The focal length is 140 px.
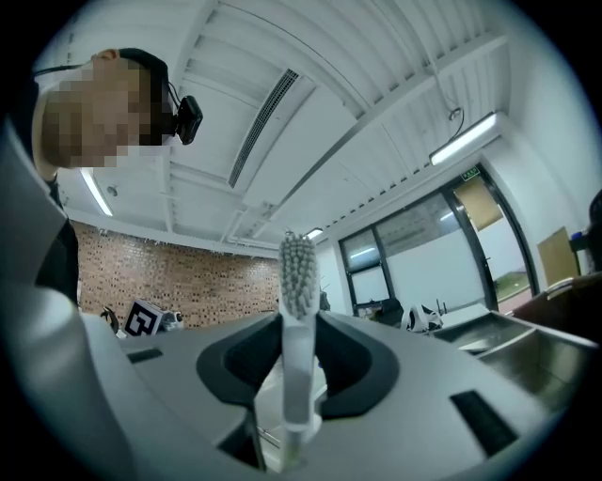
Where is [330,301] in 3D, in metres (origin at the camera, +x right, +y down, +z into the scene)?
(0.766, 1.472, 3.268)

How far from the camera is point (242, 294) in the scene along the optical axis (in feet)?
10.928

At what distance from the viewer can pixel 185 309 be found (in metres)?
2.466

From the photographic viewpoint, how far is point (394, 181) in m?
2.330

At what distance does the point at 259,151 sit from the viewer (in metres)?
1.328

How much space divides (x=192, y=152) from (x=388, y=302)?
10.465 ft

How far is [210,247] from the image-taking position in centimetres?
307.8

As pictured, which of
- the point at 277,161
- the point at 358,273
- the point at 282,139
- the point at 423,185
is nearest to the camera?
the point at 282,139

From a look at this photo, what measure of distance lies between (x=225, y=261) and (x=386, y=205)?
3954mm

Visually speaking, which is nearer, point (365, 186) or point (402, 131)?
point (402, 131)

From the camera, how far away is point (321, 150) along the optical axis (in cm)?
133.8

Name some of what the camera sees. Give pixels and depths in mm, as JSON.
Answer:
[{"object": "brush", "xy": [299, 310], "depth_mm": 93}]

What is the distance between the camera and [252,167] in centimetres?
150.8

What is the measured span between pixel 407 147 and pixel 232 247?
4086mm

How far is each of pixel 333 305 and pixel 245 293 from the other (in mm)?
2204

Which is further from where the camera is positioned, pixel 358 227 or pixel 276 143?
pixel 358 227

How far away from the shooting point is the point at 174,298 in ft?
7.892

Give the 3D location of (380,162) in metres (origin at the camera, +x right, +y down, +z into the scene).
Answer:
(1.299, -1.236, 1.939)
